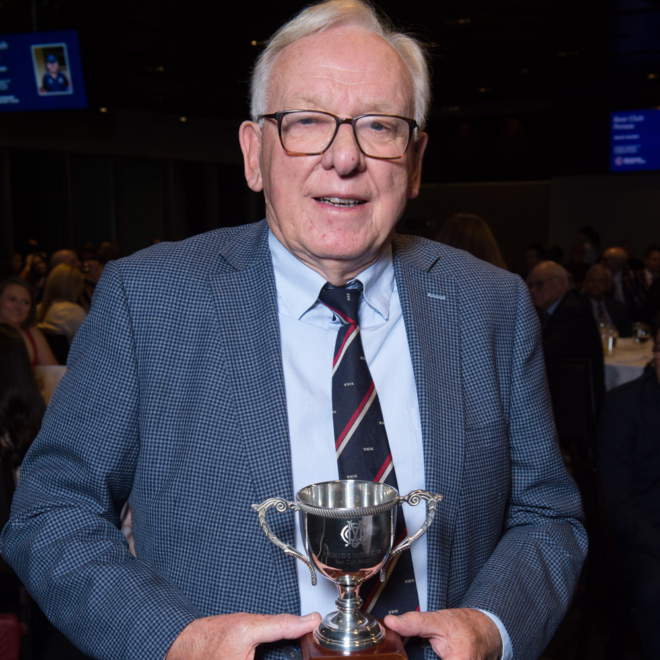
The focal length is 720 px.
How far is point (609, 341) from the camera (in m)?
5.52
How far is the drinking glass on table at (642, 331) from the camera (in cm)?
561.3
